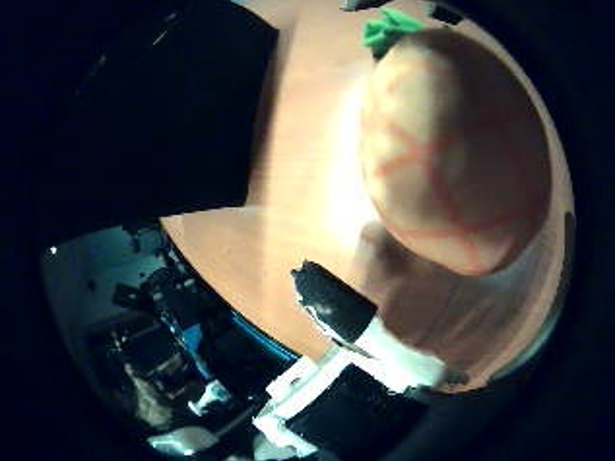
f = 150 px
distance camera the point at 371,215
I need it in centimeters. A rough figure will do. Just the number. 10
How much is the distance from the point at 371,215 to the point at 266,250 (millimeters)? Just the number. 117
